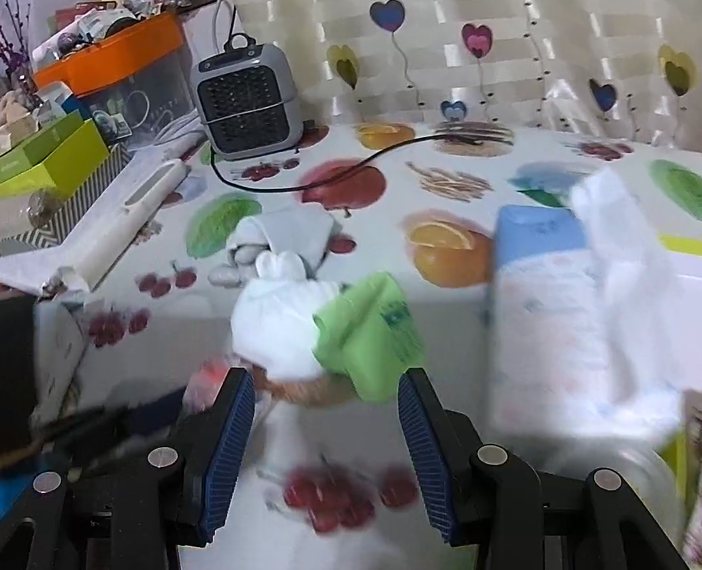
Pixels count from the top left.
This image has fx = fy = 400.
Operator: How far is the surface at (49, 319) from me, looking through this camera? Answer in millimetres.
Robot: Roughly 248 mm from the viewpoint.
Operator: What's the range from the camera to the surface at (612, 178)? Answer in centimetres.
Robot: Somewhere near 18.4 cm.
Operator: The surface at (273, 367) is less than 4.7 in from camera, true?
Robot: No.
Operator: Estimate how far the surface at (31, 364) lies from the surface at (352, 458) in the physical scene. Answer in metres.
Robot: Approximately 0.159 m.
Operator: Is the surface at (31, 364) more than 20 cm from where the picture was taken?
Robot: No.
